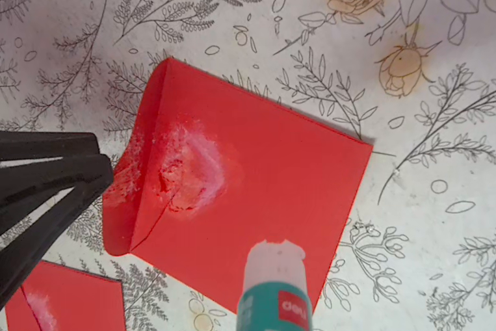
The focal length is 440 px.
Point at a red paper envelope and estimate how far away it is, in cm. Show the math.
Location: (234, 172)
Endpoints: (124, 153), (339, 240)
Apparent span = √((339 − 124)² + (240 − 153)²) = 232 px
Physical span ≈ 11.7 cm
Distance from the camera = focal length × physical span ÷ apparent span = 440 × 11.7 ÷ 232 = 22.2 cm
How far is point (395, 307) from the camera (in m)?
0.196
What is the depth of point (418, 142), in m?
0.179
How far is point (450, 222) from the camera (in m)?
0.180
